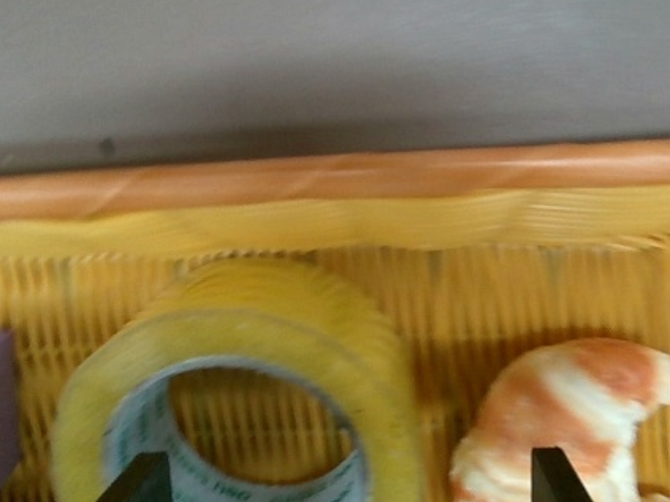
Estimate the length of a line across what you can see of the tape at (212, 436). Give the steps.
Actual span ≈ 10.9 cm
Endpoints: (53, 436), (417, 436)
Apparent span = 417 - 53 = 364 px
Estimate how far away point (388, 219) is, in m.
0.176
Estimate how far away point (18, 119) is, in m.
0.211
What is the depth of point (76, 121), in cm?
21.1
